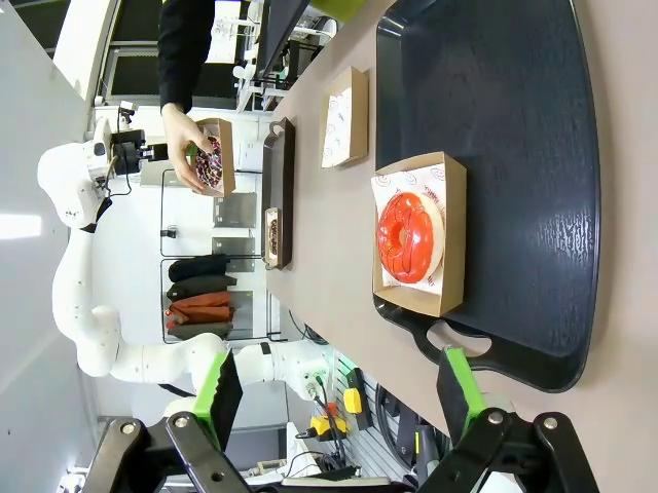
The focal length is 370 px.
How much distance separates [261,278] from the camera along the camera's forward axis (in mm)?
4472

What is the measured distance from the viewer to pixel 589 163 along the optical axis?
203mm

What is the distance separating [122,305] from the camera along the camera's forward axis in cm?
388.7

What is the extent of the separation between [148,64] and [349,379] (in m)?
4.704

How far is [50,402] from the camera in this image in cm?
261.6

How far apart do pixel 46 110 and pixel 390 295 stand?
141.03 inches

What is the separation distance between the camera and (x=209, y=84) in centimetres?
420.6

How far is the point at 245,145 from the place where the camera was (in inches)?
172.84

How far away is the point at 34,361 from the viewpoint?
2401 millimetres

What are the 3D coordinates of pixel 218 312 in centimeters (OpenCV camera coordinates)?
(-124.5, 64.1, 400.2)

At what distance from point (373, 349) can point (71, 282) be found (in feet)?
2.256

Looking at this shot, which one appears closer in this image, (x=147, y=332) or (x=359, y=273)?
(x=359, y=273)

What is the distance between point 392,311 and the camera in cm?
42.6

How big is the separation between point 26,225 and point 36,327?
2.952 feet

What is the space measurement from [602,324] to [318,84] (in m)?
0.711

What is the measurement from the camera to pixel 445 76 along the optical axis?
34.4cm

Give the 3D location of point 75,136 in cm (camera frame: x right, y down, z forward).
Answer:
(-278.3, -130.5, 326.0)

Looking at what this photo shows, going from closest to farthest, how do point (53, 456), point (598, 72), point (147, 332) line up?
point (598, 72), point (53, 456), point (147, 332)

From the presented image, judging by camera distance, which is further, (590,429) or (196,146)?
(196,146)

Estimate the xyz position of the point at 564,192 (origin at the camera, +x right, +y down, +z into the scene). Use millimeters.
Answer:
(166, -45, 225)

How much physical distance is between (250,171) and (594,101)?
4.485m

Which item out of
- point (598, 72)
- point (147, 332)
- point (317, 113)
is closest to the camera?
point (598, 72)

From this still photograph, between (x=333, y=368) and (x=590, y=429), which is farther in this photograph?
(x=333, y=368)
